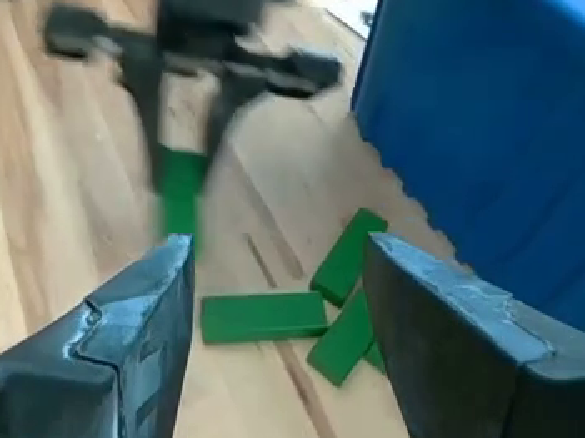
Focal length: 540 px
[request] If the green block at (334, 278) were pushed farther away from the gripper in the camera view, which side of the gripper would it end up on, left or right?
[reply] right
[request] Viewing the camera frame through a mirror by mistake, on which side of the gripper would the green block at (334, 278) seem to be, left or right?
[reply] left
